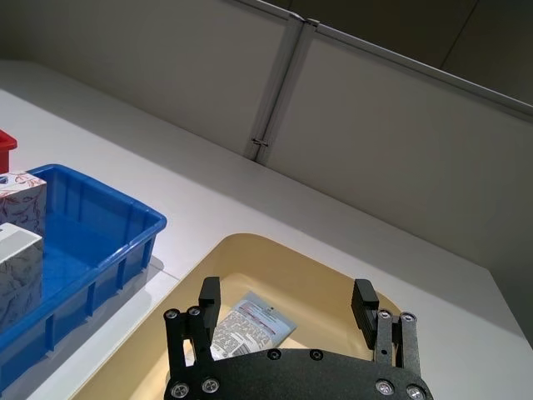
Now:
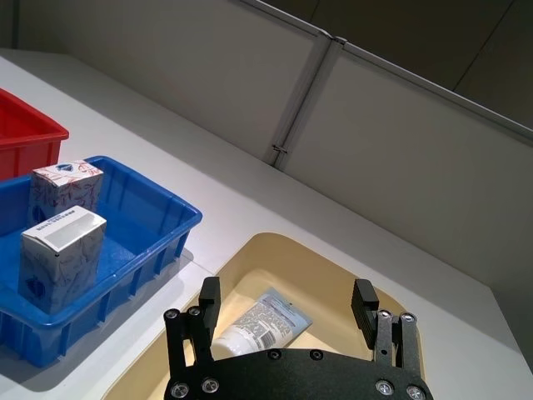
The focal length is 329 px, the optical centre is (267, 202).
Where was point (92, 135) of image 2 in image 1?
[54, 142]
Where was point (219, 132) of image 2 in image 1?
[195, 129]
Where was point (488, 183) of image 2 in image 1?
[478, 162]
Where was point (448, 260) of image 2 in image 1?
[443, 245]
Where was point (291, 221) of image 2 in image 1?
[273, 217]
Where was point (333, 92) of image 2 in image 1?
[310, 78]
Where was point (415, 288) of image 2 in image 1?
[409, 278]
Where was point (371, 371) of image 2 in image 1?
on the gripper
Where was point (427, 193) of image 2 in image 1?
[416, 177]
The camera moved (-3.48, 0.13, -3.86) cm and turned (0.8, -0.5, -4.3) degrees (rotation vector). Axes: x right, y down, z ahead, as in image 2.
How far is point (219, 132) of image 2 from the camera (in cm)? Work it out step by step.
Same point in image 1: (195, 129)
Lens distortion: small
With the camera's turn undone = (195, 129) rotated by (-0.8, 0.5, 4.3) degrees = (204, 129)
Parallax in x = 204 - 219 = -15 px
Pixels from centre = 204 - 267 = -63 px
Depth = (focal length * move right - pixels from centre * move ahead) / parallax = (329 * (-3.48) - (-63) * (-3.86)) / (-15) = (-1144.92 - 243.18) / (-15) = -1388.1 / (-15) = 92.5 cm
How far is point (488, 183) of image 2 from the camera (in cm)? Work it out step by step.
Same point in image 1: (478, 162)
Lens distortion: small
With the camera's turn undone = (478, 162) rotated by (-0.8, 0.5, 4.3) degrees = (484, 183)
Parallax in x = 484 - 488 = -4 px, too small to triangulate
Depth ≈ 73.4 cm
